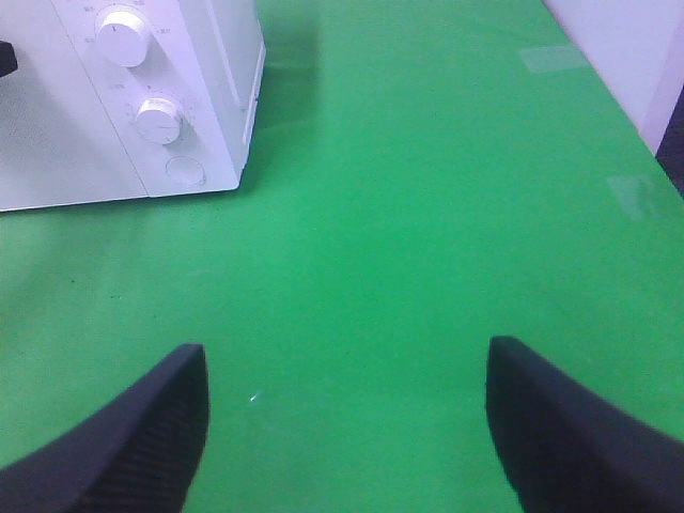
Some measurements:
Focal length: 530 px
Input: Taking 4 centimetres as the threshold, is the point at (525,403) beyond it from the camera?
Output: yes
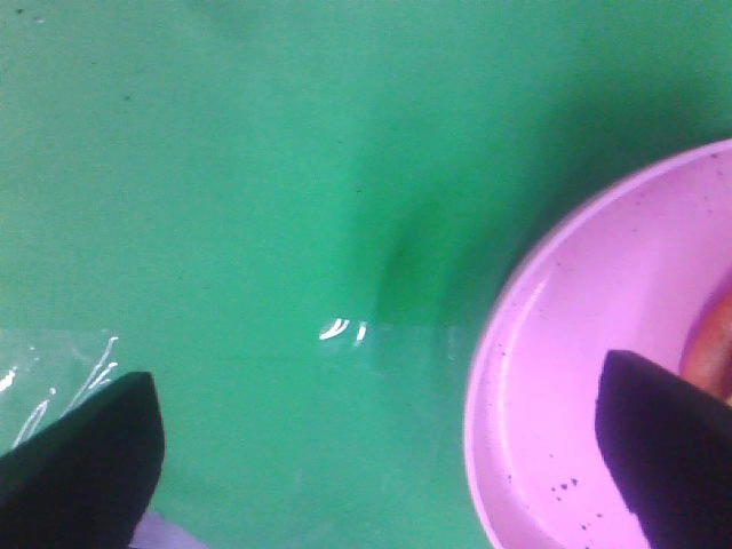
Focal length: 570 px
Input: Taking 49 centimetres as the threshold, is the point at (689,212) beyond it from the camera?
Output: no
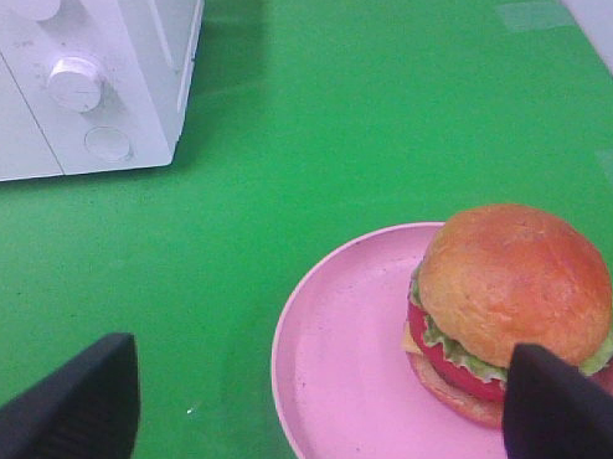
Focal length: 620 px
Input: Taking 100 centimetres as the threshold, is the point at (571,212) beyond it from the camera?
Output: no
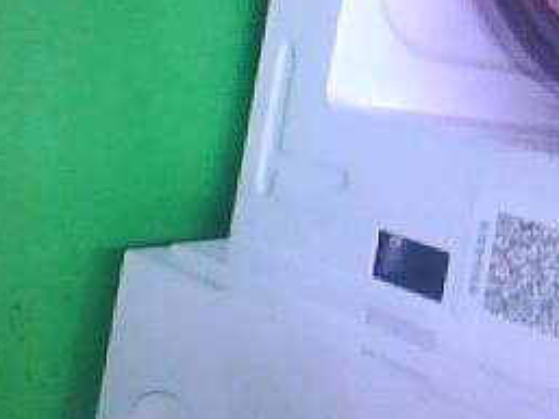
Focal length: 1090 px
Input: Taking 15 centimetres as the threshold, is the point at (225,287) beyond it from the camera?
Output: yes
